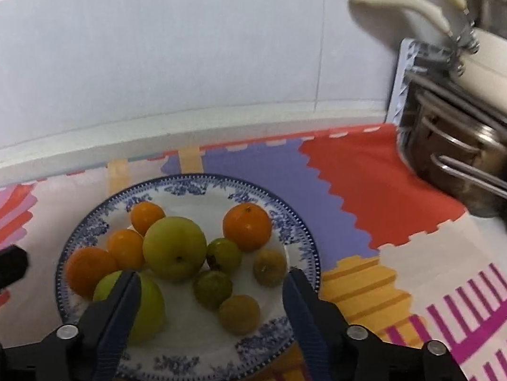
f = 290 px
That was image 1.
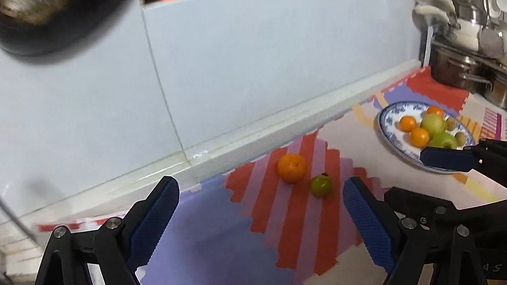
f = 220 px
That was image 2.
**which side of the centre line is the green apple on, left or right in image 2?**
Right

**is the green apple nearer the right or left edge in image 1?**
Left

